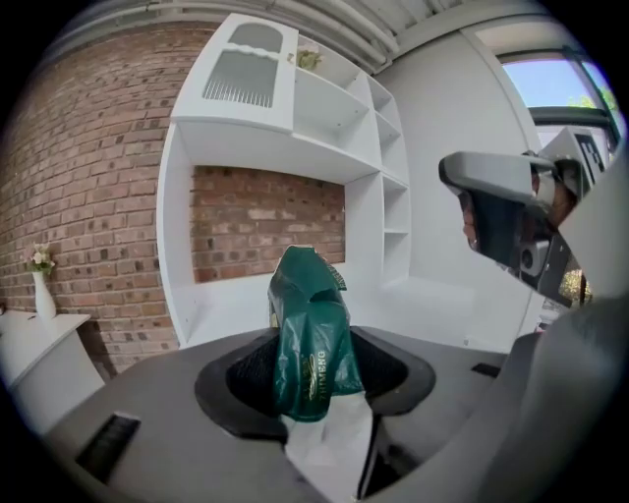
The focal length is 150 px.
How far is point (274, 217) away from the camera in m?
0.661

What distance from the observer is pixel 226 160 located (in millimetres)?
432

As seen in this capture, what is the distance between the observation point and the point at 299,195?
2.350 feet

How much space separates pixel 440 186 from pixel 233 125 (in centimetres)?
95.0

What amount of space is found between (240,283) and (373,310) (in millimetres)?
495

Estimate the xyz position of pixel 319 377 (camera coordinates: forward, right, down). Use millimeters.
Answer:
(72, 3, 75)

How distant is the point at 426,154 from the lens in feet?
2.444

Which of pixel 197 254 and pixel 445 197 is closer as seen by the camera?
pixel 197 254

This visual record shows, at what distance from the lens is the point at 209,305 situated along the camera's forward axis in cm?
45.2

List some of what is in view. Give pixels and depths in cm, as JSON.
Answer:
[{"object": "pack", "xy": [310, 339], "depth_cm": 8.4}]

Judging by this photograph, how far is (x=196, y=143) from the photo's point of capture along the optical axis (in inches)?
11.76

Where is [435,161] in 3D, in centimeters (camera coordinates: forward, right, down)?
(69.4, 74.9, -55.4)

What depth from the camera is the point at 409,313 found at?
1.353 ft

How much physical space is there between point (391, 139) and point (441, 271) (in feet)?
2.674

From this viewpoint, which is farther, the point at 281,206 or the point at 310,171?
the point at 281,206

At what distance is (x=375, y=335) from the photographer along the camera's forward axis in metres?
0.087

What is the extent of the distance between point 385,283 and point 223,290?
0.733m

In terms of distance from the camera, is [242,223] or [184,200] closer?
[184,200]
